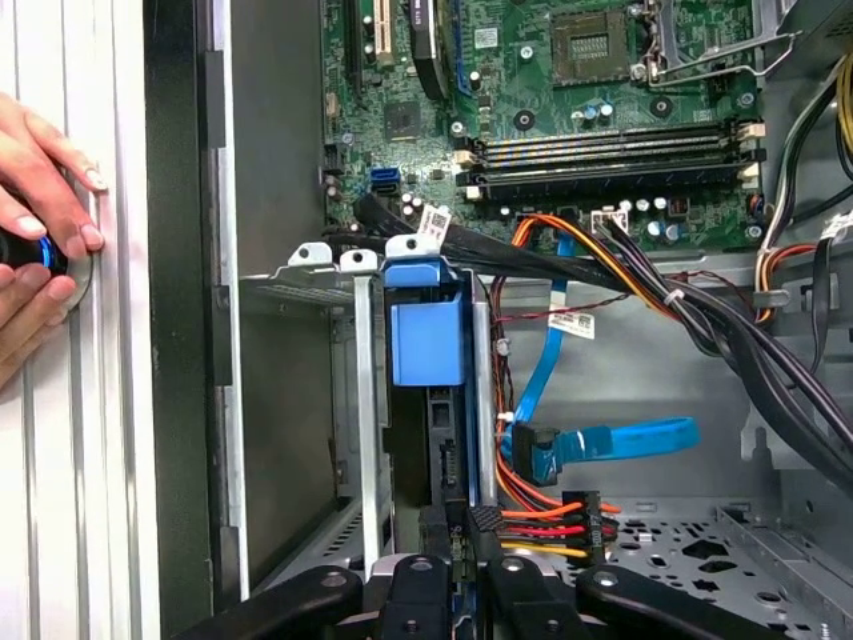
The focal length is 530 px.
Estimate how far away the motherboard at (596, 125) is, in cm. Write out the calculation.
Real size ≈ 23.8 cm
Edge pixels: (325, 125), (761, 125)
Apparent size = 761 - 325 = 436 px
Depth = focal length · real size / apparent size = 530 · 23.8 / 436 = 28.9 cm
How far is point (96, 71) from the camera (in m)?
0.37
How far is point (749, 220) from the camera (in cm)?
28.3
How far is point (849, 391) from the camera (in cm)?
26.9
